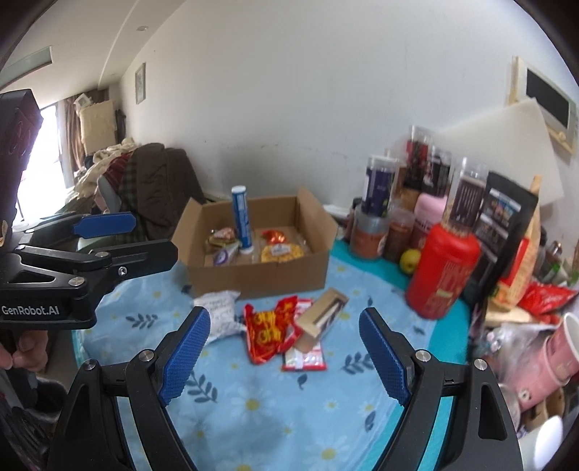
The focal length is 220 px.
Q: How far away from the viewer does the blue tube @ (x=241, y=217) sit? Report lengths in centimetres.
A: 43.3 cm
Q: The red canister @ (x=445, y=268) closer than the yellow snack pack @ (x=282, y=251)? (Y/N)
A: Y
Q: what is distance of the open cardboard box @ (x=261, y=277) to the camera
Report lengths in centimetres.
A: 34.8 cm
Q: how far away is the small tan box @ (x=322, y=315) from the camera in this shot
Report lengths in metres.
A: 0.288 m
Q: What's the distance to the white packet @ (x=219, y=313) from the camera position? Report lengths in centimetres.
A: 29.8 cm
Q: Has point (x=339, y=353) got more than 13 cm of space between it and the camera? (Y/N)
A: Y
